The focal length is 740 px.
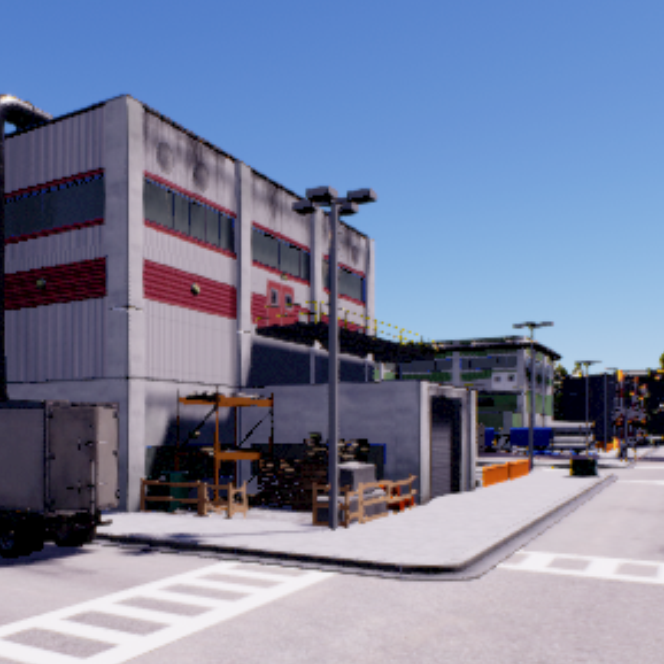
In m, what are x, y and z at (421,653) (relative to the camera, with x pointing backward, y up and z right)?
(-10.70, -4.72, 1.28)

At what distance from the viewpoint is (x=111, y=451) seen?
18733mm

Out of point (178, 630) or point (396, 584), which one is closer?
point (178, 630)

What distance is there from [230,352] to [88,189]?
30.8 ft

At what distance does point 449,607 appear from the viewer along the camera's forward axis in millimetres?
13666

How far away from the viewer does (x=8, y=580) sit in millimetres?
14331

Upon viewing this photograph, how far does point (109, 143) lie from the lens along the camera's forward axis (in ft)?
88.2

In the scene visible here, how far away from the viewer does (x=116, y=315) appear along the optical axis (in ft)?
85.1

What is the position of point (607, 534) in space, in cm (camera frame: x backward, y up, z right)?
(-2442, -641, 829)

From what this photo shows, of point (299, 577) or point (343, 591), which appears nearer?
point (343, 591)

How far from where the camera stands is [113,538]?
1955 centimetres

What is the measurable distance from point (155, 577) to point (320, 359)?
86.2 feet

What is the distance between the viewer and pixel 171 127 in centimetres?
2961

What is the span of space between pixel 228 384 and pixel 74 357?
25.1ft

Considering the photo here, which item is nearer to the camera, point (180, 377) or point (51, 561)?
point (51, 561)

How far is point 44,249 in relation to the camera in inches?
1101

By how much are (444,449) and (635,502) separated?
28.3 ft

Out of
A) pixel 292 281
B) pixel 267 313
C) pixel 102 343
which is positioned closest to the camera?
pixel 102 343

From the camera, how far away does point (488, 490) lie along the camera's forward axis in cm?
3732

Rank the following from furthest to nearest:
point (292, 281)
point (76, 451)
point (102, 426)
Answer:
point (292, 281) > point (102, 426) > point (76, 451)

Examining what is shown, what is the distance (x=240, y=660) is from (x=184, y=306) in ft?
69.1

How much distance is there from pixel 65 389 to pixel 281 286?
13.8m

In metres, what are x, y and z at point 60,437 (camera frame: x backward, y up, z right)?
(-16.91, -2.53, -6.62)
